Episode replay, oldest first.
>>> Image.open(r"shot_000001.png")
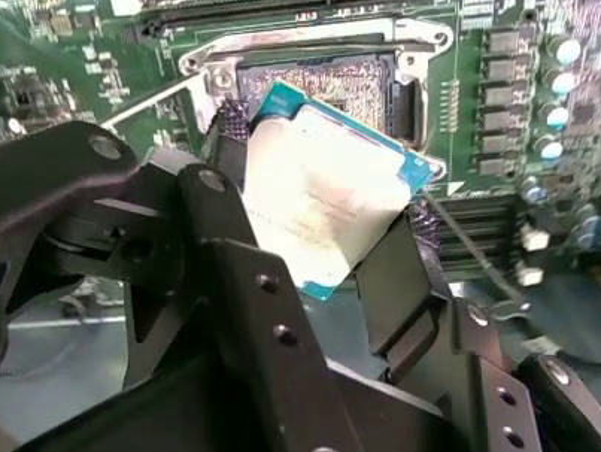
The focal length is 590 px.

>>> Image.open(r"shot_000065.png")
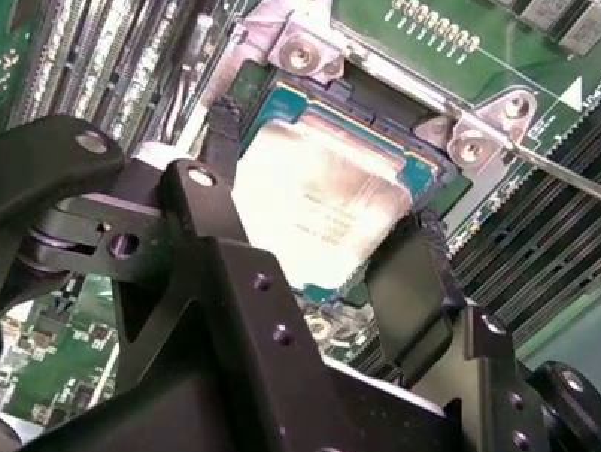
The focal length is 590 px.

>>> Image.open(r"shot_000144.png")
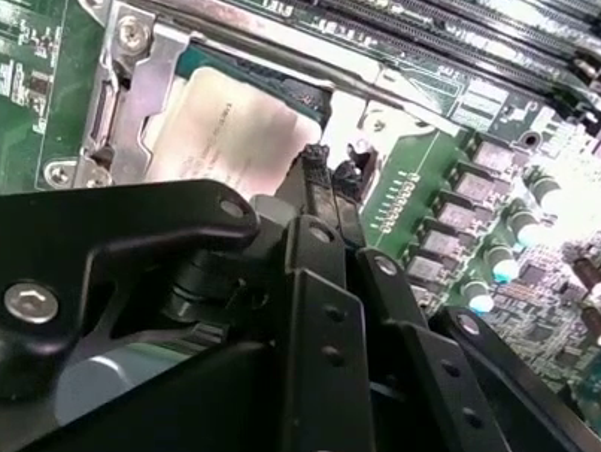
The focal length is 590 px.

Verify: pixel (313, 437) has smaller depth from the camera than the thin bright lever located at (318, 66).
Yep
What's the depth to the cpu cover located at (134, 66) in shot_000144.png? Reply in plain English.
Depth: 15.6 centimetres.
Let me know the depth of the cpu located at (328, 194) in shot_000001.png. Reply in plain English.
Its depth is about 14.4 centimetres.
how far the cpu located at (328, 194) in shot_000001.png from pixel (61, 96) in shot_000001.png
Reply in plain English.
Around 14.2 centimetres, point to point.
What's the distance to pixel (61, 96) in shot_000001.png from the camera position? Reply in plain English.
Its depth is about 23.2 centimetres.
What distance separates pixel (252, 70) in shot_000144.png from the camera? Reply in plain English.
That's 15.7 centimetres.
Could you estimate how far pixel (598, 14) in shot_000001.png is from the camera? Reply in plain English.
It's 21.9 centimetres away.
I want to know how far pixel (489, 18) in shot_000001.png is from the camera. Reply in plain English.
Pixel (489, 18) in shot_000001.png sits about 21.8 centimetres away.
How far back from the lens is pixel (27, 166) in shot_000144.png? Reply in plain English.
Depth: 17.6 centimetres.
